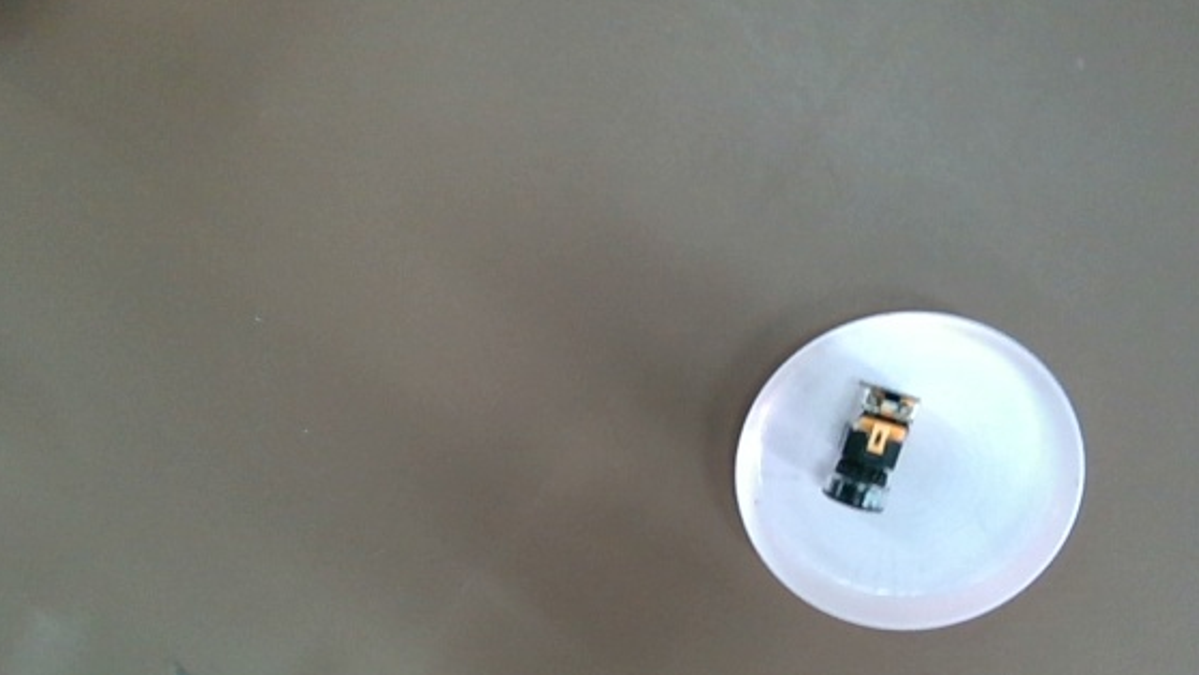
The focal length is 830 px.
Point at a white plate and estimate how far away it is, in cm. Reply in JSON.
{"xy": [985, 484], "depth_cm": 46.5}
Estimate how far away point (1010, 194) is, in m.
0.429
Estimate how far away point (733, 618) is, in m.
0.526
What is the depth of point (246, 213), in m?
0.523
